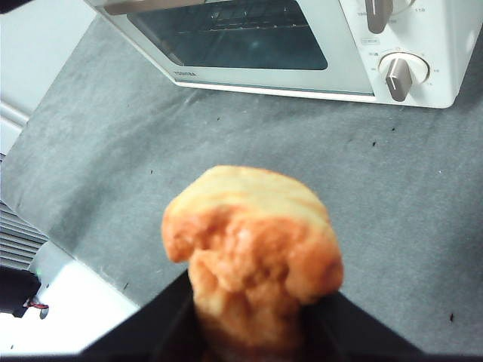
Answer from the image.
How wide is the golden-orange bread where the fingers would close on it?
~3.8 centimeters
What distance is the golden-orange bread from the camera at?
~7.9 centimeters
